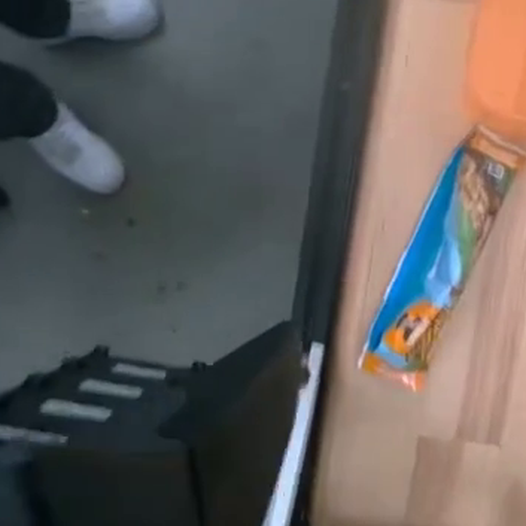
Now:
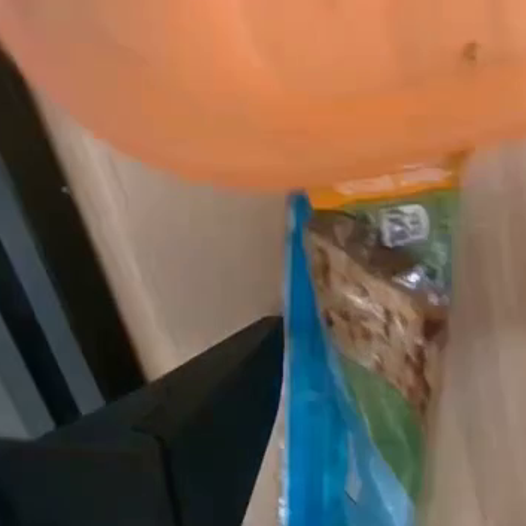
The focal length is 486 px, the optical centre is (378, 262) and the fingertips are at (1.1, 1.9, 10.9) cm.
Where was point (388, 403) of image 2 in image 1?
[467, 225]
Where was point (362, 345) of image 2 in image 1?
[467, 201]
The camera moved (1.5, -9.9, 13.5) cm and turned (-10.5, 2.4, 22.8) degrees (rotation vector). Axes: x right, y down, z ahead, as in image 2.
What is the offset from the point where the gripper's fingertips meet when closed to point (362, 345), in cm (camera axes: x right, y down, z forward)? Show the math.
Match in image 1: (467, 201)
Lens distortion: small
With the camera's turn undone = (467, 201) rotated by (10.5, -2.4, -22.8) degrees = (400, 83)
Disparity in y = 83 - 345 = -262 px
Pixels from centre = 83 - 262 = -179 px
Depth = (focal length * move down - pixels from centre * move ahead) / disparity = (486 * (-9.9) - (-179) * 13.5) / (-262) = (-4811.4 - (-2416.5)) / (-262) = -2394.9 / (-262) = 9.1 cm
Right of the camera = (x - centre x) * depth / focal length = (362 - 378) * 9.1 / 486 = -0.3 cm
Down from the camera = (y - centre y) * depth / focal length = (345 - 262) * 9.1 / 486 = 1.6 cm
From the fingertips = (right, down, depth) - fingertips = (-0.3, 1.6, 9.1) - (1.1, 1.9, 10.9) = (-1.4, -0.3, -1.8) cm
Is that point where the fingertips would close? yes
